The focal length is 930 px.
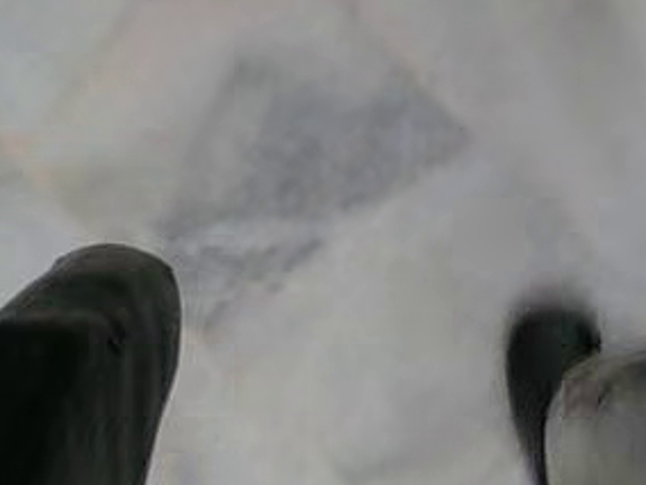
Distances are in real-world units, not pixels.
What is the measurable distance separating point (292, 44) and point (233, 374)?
239 mm

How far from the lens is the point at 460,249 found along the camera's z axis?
0.636 meters

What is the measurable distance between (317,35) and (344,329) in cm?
20.8

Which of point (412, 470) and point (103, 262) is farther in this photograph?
point (412, 470)

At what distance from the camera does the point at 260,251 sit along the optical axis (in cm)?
66.1

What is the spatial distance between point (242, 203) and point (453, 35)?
0.626 ft

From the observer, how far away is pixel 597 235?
622mm

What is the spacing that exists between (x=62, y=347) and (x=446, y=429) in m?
0.587

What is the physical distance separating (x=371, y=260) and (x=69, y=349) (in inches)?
22.67

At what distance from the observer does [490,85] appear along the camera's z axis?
0.633 metres

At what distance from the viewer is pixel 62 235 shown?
68.7 cm

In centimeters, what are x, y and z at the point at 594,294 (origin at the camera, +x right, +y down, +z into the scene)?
(18.8, 3.7, 62.2)

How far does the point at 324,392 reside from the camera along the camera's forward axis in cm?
65.3

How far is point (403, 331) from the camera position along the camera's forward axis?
2.110 ft

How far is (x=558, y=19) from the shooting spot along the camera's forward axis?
62.5cm

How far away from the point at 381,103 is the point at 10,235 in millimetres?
290

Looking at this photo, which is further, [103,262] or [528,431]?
[528,431]

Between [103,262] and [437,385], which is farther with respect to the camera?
[437,385]

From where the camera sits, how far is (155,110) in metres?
0.673

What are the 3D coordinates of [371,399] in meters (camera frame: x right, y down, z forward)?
(0.036, 0.111, 0.647)

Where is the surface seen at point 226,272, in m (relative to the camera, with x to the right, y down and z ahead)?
(-0.067, 0.022, 0.665)
